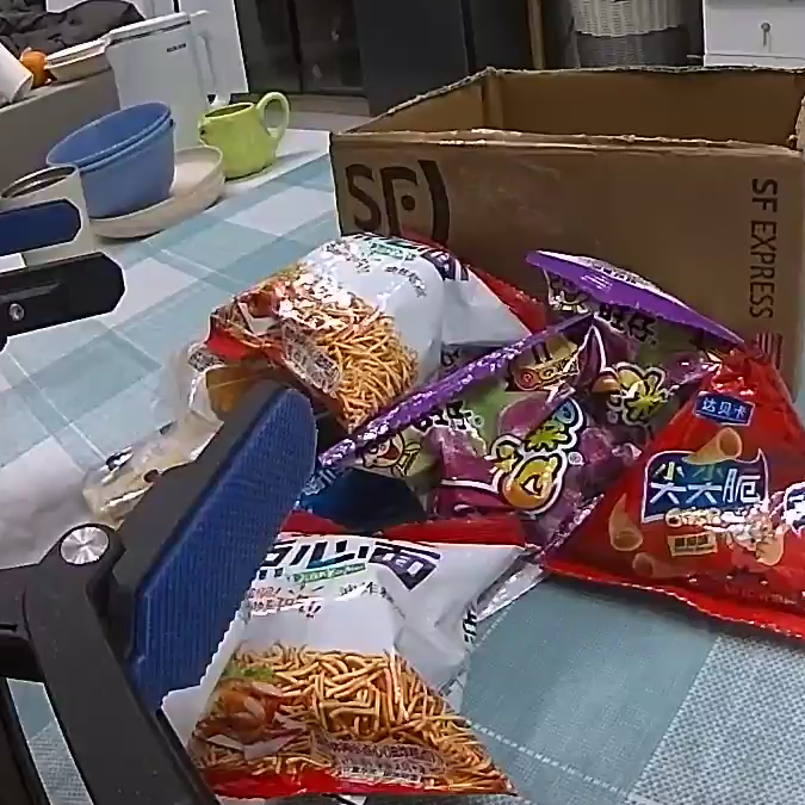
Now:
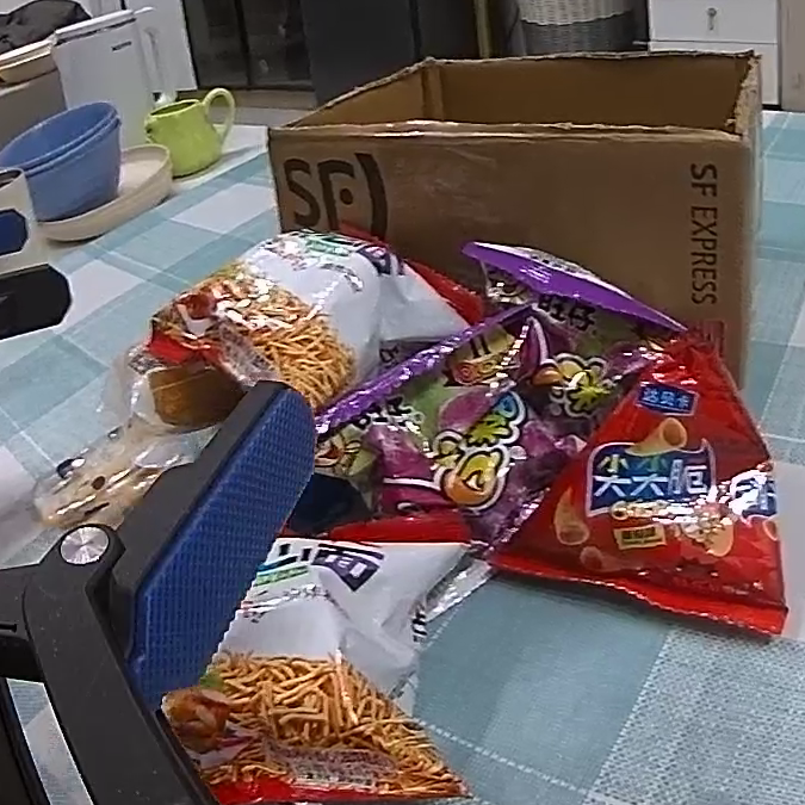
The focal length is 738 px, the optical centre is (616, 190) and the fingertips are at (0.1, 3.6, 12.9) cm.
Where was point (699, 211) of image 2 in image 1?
[759, 225]
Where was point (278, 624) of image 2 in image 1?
[333, 619]
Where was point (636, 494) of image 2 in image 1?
[690, 502]
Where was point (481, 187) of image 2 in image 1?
[543, 197]
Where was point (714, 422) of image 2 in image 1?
[770, 433]
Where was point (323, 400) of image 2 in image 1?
[385, 400]
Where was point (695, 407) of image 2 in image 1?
[752, 418]
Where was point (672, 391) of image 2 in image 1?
[730, 402]
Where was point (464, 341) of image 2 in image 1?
[526, 348]
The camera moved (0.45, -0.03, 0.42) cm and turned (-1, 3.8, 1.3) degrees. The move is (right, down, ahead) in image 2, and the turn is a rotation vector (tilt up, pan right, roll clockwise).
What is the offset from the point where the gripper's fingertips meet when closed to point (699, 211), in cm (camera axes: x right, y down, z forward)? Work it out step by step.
In image 1: (759, 225)
Lens distortion: too large to triangulate
Estimated depth ≈ 26.4 cm
Right of the camera = (x − centre x) × depth / focal length = (699 − 616) × 26.4 / 738 = 3.0 cm
Down from the camera = (y − centre y) × depth / focal length = (211 − 190) × 26.4 / 738 = 0.8 cm
Offset = (right, down, depth) − fingertips = (3.0, 0.8, 26.4) − (0.1, 3.6, 12.9) = (2.9, -2.8, 13.5) cm
Is that point where the fingertips would close? no
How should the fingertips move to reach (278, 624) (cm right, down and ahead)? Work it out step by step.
In image 1: (333, 619)
Lens distortion: too large to triangulate
Estimated depth ≈ 13.7 cm
Right of the camera ≈ -7.9 cm
Down from the camera ≈ 10.1 cm
Offset = (right, down, depth) − fingertips = (-7.9, 10.1, 13.7) − (0.1, 3.6, 12.9) = (-8.0, 6.5, 0.8) cm
Is that point where the fingertips would close? no
